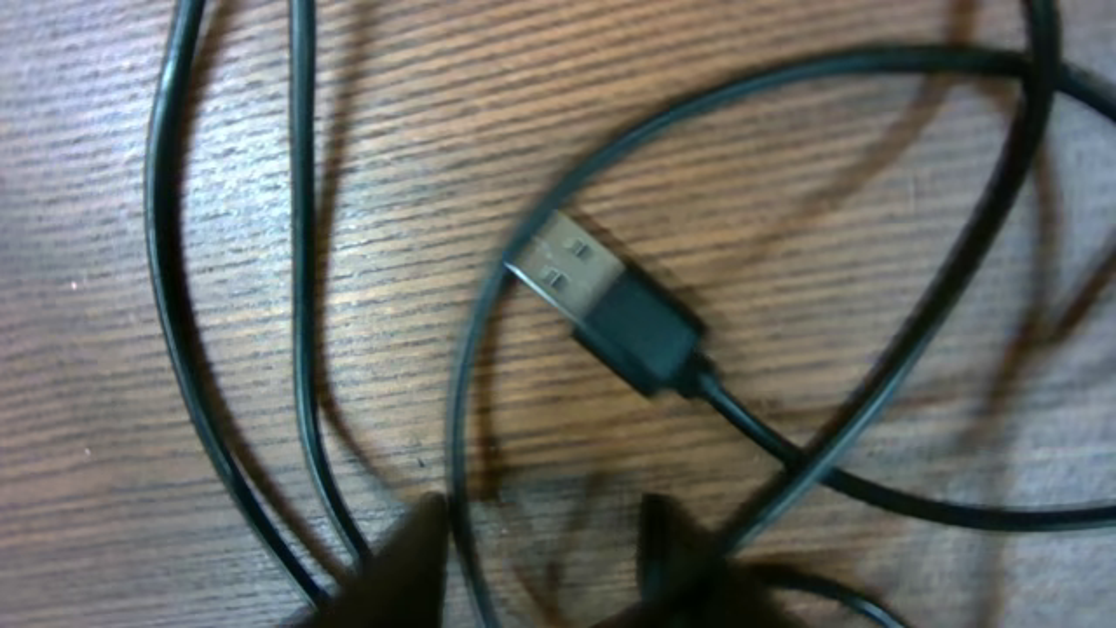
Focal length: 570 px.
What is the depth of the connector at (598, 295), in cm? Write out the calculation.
Real size ≈ 3.4 cm
Edges: (534, 241), (695, 377)
Size in pixels = √((695 - 534)² + (377 - 241)²) = 211 px
Depth = focal length × real size / size in pixels = 570 × 3.4 / 211 = 9.2 cm
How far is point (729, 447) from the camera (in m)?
0.097
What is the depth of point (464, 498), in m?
0.104
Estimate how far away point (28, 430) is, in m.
0.110
